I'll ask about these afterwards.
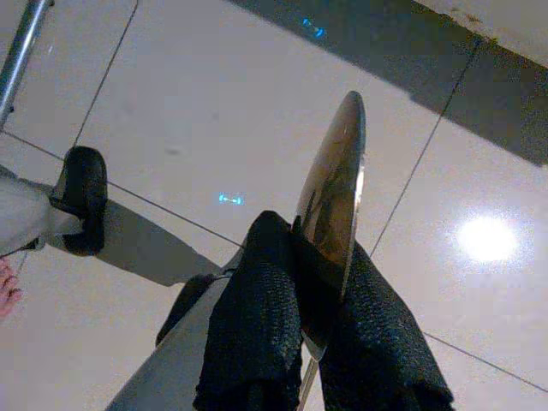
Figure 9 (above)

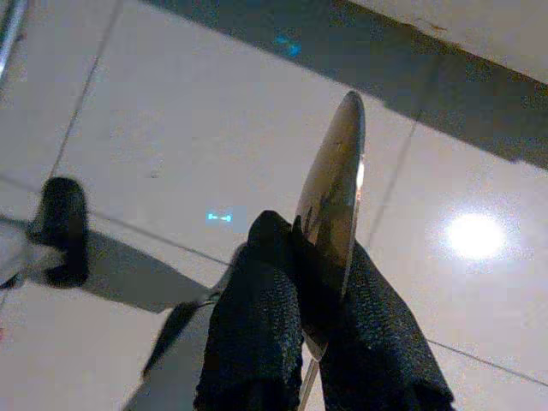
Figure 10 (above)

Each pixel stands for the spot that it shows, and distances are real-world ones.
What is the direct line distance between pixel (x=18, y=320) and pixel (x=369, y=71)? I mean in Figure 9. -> 77.9 cm
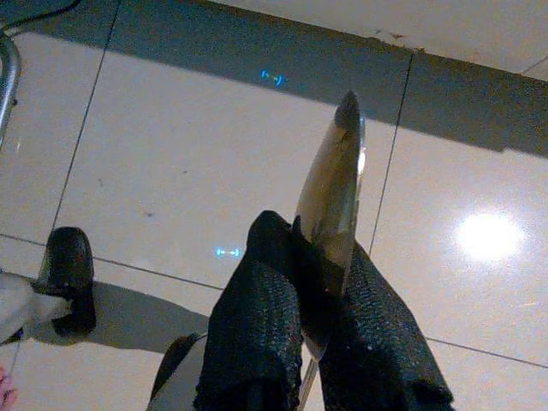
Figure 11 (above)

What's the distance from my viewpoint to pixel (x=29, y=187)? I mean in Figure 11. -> 61.3 cm
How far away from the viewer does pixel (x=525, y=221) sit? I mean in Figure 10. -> 61.7 cm
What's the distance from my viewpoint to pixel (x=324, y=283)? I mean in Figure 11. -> 6.7 cm
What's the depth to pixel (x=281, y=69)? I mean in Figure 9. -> 58.8 cm
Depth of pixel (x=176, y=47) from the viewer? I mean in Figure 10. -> 59.2 cm
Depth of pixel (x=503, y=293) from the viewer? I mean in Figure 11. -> 59.7 cm
